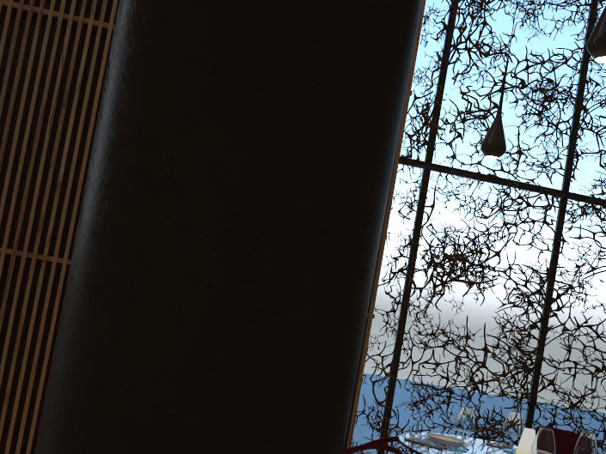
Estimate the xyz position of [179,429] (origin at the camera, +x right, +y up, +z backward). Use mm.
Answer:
(-98, -161, -594)

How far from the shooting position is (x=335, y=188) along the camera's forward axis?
0.65 meters

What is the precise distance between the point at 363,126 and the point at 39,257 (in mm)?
5584

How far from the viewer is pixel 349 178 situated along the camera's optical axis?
2.16 ft

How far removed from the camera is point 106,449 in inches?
23.7

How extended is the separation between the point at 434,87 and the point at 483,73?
502mm

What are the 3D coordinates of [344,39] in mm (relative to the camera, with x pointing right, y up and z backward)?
(34, 158, -648)

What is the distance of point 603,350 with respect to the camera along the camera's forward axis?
7.31 metres

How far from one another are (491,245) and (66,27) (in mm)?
4173

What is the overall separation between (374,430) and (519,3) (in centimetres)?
414

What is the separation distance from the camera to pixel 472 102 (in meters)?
7.18

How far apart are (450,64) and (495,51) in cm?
41

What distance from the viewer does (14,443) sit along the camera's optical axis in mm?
5739

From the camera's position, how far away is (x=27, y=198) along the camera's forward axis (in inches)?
230

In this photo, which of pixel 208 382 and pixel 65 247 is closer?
pixel 208 382

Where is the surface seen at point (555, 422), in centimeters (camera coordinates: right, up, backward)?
(233, -181, -716)

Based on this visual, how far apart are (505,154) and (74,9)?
389 cm

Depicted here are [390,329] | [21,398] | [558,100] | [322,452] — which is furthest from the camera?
[558,100]

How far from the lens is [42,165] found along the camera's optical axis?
5870 mm

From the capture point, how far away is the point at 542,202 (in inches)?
286

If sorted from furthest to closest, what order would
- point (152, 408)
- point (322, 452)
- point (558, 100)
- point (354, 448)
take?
point (558, 100)
point (354, 448)
point (322, 452)
point (152, 408)

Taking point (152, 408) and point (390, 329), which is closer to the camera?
point (152, 408)
